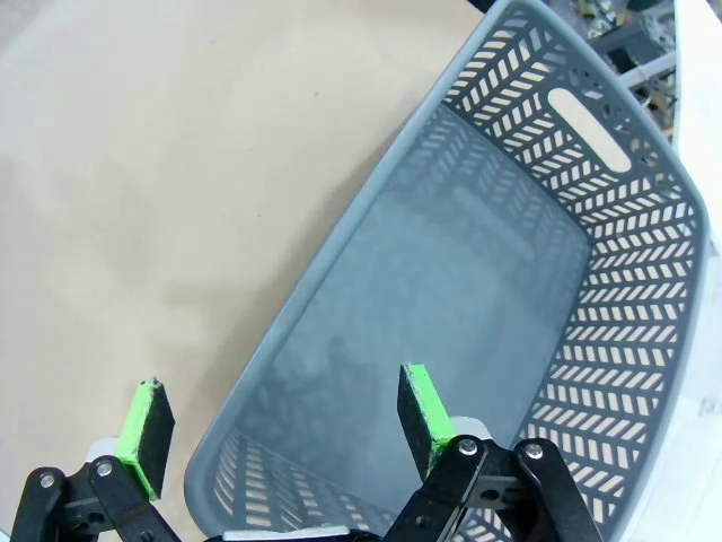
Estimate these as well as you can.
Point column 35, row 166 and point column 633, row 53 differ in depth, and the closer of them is point column 35, row 166.
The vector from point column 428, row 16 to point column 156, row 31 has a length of 228 millimeters.
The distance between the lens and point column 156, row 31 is 231 millimeters.
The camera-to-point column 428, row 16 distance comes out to 307 millimeters.
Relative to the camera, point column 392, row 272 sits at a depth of 267 millimeters.
